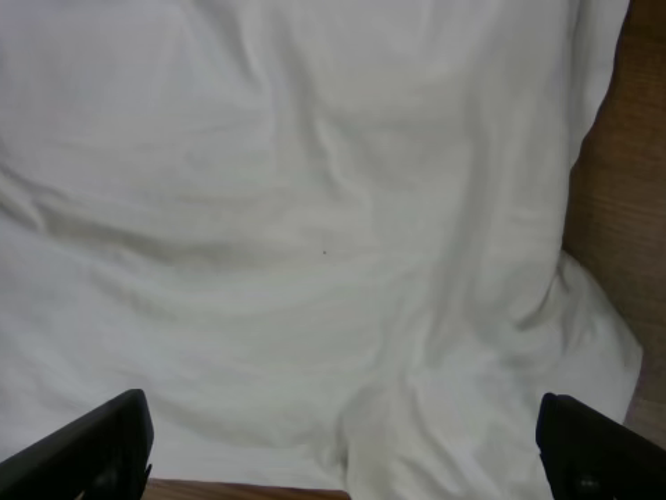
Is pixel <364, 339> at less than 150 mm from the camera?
No
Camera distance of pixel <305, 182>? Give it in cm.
24.2 cm
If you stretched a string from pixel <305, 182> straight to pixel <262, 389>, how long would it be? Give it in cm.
12.8 cm
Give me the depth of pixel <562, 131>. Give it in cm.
21.5 cm
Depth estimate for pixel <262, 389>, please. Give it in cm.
27.6 cm
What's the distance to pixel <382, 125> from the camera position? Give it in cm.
22.9 cm
